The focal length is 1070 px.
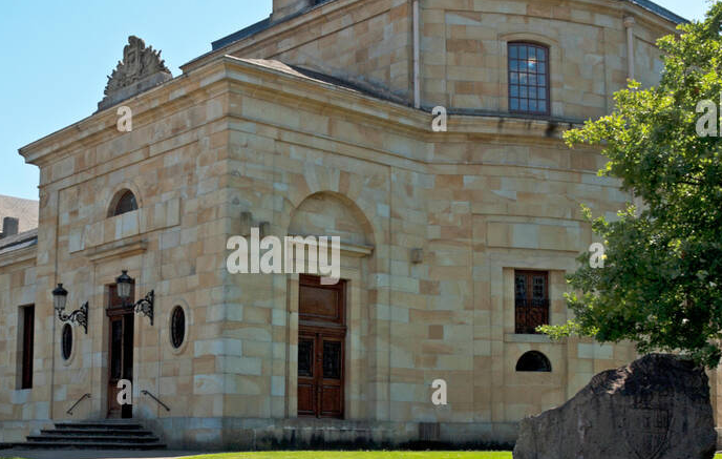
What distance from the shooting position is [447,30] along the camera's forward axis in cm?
3203

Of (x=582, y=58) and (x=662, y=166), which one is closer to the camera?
(x=662, y=166)

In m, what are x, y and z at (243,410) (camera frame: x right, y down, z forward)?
(-2.73, 4.22, 24.69)

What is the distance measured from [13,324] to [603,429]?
2497cm

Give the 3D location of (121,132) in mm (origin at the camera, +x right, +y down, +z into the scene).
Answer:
(-6689, -2699, 29701)

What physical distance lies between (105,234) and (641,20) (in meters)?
17.6

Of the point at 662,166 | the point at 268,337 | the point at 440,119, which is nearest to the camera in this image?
the point at 662,166

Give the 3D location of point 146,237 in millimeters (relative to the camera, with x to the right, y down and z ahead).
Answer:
(-5639, 211, 27859)

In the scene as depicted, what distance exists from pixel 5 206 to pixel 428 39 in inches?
1164

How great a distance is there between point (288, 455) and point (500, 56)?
15783 mm

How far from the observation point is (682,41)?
1989 cm

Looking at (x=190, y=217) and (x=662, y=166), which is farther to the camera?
(x=190, y=217)

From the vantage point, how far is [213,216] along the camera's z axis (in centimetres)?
2574

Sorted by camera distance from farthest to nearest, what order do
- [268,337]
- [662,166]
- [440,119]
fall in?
[440,119]
[268,337]
[662,166]

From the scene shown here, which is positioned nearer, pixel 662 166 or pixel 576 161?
pixel 662 166

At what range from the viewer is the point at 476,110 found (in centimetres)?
3174

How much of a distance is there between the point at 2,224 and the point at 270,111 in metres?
28.0

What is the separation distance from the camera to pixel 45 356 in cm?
3115

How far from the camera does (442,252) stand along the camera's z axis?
30.1 metres

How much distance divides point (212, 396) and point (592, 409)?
10.7 metres

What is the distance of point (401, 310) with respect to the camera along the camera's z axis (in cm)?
2884

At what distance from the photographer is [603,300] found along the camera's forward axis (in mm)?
20354

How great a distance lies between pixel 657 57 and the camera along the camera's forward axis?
34.9 meters
